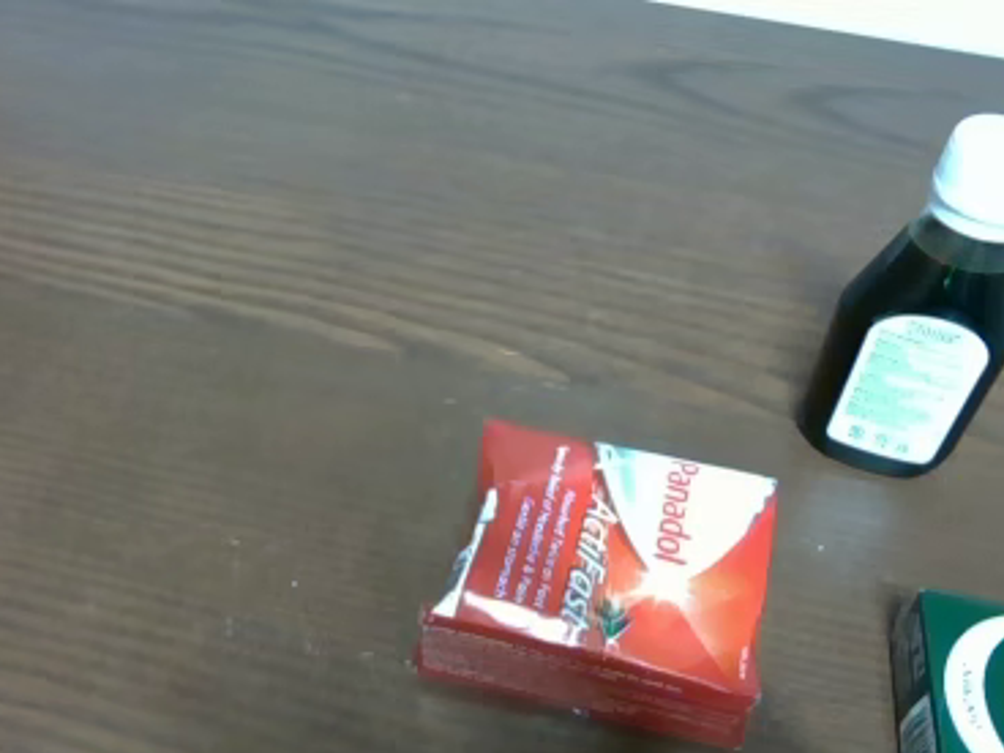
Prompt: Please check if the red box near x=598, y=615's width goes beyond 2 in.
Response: yes

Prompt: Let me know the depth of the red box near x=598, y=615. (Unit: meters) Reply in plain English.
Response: From the viewpoint of this photo, the red box near x=598, y=615 is 0.217 m away.

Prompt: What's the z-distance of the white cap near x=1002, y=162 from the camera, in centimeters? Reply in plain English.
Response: The distance from the camera to the white cap near x=1002, y=162 is 22.7 cm.

